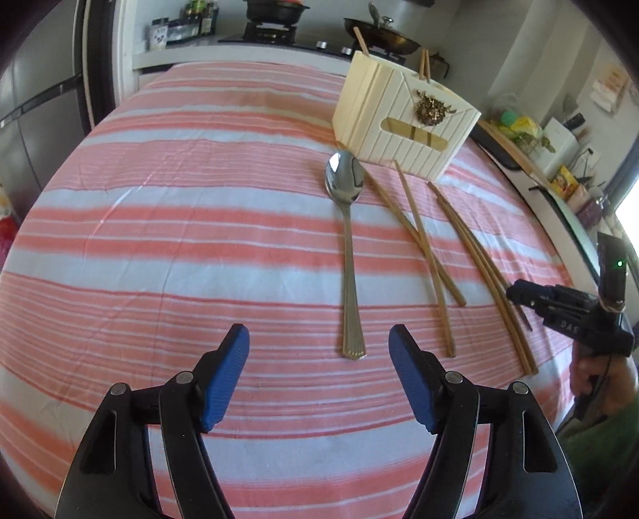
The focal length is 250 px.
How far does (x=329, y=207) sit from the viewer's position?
21.4 centimetres

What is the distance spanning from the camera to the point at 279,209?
0.647ft

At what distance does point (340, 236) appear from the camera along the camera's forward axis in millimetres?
198

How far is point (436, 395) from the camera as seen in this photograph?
2.55 inches

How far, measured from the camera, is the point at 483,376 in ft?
0.505

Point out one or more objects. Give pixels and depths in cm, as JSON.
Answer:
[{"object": "striped tablecloth", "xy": [160, 208], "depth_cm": 16.7}, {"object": "cream holder", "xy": [403, 120], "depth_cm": 23.0}, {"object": "spoon", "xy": [348, 256], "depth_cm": 18.8}]

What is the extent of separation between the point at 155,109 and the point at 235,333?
0.369 metres

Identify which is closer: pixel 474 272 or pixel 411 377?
pixel 411 377

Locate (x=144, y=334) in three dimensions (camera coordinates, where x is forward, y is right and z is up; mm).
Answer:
(115, -102, -42)

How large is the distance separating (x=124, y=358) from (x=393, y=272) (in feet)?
0.658

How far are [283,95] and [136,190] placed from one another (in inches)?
12.05

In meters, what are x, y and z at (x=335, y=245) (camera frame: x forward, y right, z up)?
(0.191, 0.014, 0.014)

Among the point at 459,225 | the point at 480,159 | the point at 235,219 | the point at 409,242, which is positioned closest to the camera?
the point at 235,219

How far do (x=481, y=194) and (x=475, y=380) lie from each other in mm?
325

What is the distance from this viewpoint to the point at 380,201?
239 millimetres

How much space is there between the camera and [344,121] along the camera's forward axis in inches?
10.44

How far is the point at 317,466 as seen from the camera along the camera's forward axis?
0.100 meters

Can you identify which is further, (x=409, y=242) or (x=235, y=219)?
(x=409, y=242)
